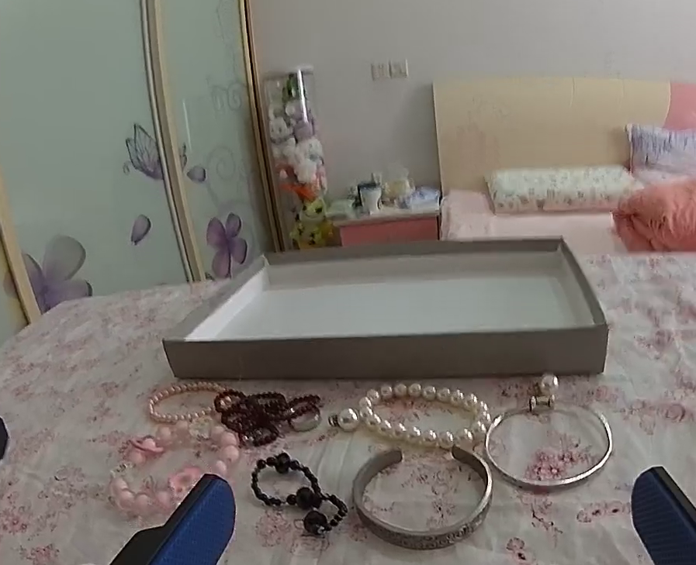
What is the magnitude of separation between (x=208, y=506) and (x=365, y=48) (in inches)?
95.77

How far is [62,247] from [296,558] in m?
1.24

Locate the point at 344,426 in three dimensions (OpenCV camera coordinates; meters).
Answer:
(-0.004, 0.084, 0.273)

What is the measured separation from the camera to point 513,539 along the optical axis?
17.6 centimetres

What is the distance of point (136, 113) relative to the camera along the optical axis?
4.808 feet

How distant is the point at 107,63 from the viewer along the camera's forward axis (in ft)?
4.24

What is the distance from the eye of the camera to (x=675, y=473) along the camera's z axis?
0.596 ft

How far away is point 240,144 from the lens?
220.6cm

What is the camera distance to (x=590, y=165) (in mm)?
2070

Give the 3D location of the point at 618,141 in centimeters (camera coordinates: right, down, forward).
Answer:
(127.8, -73.2, 199.9)

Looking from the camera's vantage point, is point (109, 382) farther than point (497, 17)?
No

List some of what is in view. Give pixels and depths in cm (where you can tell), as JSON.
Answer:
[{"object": "engraved silver cuff", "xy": [424, 502], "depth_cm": 20.8}, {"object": "shallow grey tray", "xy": [389, 359], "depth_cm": 31.1}, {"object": "thin silver bangle", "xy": [548, 448]}]

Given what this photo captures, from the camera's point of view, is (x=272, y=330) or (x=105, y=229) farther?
(x=105, y=229)

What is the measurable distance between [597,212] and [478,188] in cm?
66.4

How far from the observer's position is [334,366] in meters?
0.33

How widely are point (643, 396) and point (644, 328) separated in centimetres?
9.7

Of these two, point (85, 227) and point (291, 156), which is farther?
point (291, 156)

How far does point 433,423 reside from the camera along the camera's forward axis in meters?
0.27
